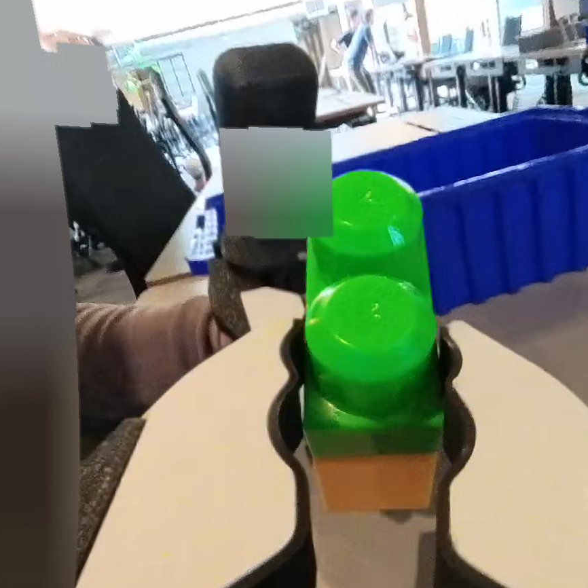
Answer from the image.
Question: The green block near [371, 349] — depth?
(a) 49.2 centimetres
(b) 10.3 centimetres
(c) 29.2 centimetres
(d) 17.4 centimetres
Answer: (b)

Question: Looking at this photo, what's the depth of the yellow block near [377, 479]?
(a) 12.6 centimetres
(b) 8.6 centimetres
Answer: (a)

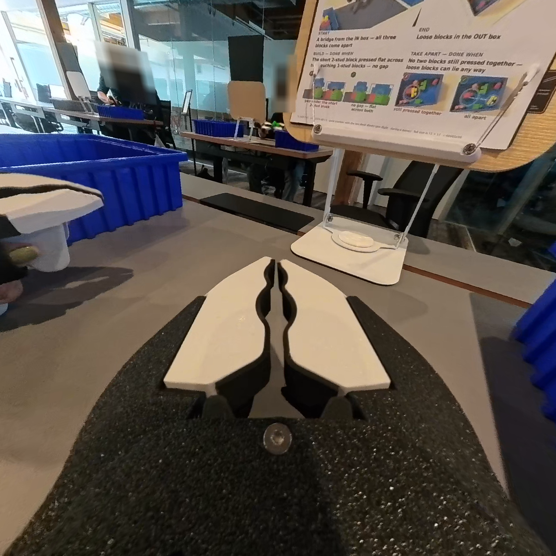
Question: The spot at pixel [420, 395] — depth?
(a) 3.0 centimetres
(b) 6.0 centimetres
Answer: (b)

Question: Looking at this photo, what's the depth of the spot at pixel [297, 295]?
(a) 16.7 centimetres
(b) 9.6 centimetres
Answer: (b)

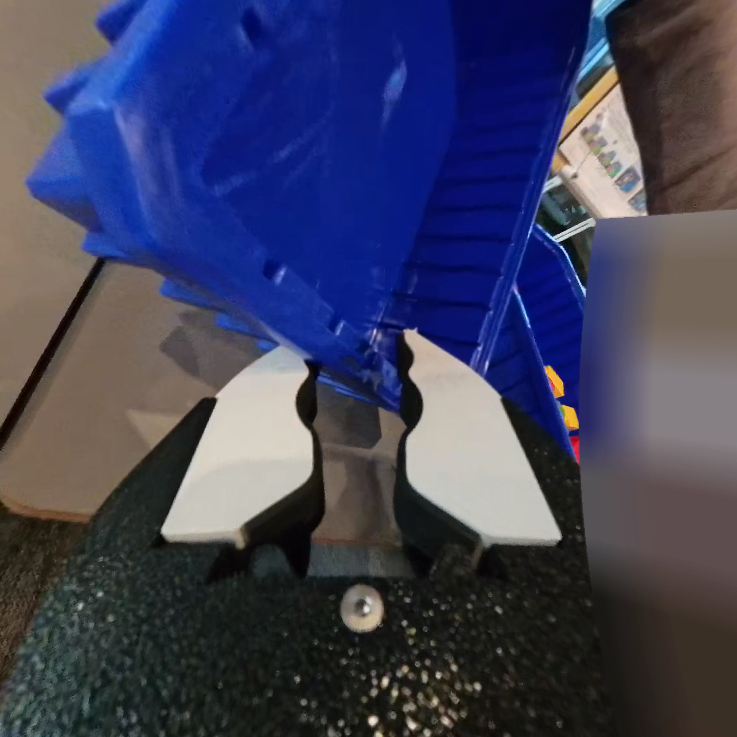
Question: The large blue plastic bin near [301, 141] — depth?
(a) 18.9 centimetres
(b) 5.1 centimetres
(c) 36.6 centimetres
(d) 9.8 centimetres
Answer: (a)

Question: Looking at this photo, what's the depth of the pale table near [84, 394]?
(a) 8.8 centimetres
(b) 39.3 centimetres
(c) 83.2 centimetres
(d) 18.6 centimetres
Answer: (d)

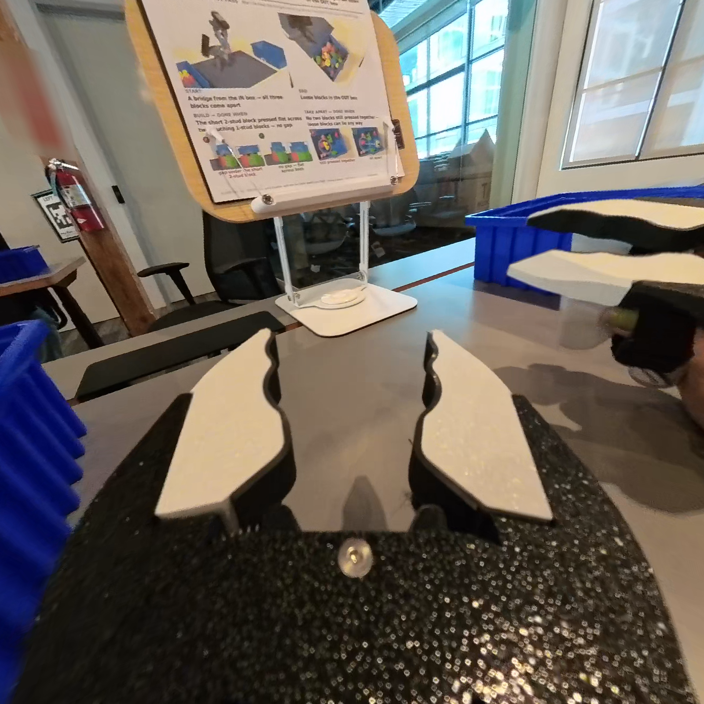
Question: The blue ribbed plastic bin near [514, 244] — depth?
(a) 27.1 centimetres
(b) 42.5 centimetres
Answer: (b)

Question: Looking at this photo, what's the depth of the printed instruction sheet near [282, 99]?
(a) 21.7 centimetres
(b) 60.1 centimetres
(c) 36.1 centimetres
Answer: (c)

